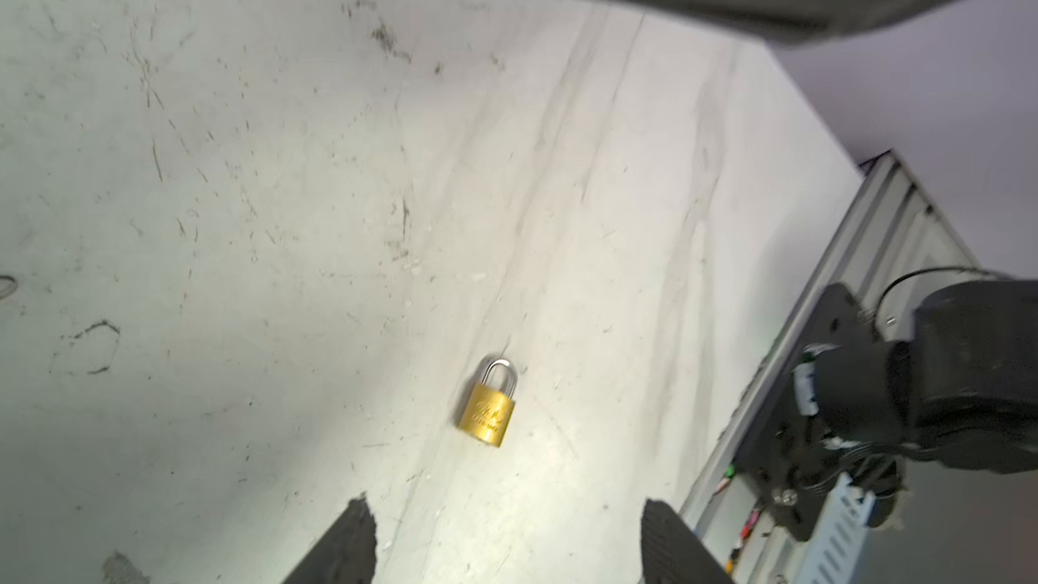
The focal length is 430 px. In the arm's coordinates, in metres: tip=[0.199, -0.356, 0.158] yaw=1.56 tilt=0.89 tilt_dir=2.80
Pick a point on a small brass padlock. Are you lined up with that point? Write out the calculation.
Small brass padlock: at (488, 398)
Where the gripper would land if it went straight down: (410, 491)
Offset right in the image ≈ 0.035 m
Offset up in the image ≈ 0.041 m
Image right, in the arm's axes = (cos(yaw), sin(yaw)) = (cos(1.56), sin(1.56)) = (0.011, 1.000)
Image up, in the arm's axes = (-sin(yaw), cos(yaw)) = (-1.000, 0.011)
Move = offset right × image right + offset up × image up = 0.035 × (0.011, 1.000) + 0.041 × (-1.000, 0.011) = (-0.041, 0.035) m
Target = tip + move = (0.199, -0.356) + (-0.041, 0.035) = (0.158, -0.321) m
Distance to move = √((-0.041)² + 0.035²) = 0.054 m
Lined up (within 0.02 m)? 0.054 ≥ 0.02, so no
